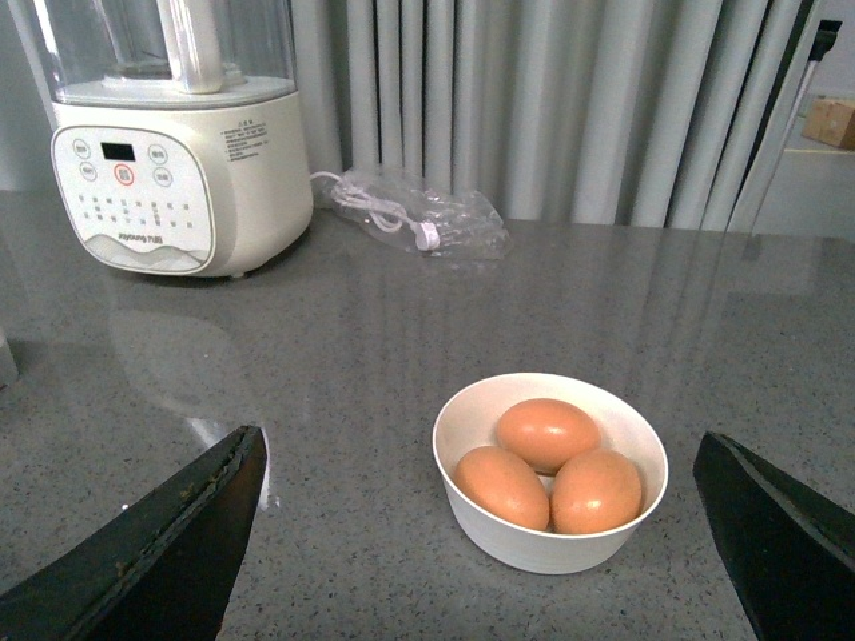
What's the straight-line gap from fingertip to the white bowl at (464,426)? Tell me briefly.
Close to 0.206 metres.
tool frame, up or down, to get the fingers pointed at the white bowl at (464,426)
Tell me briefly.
Go down.
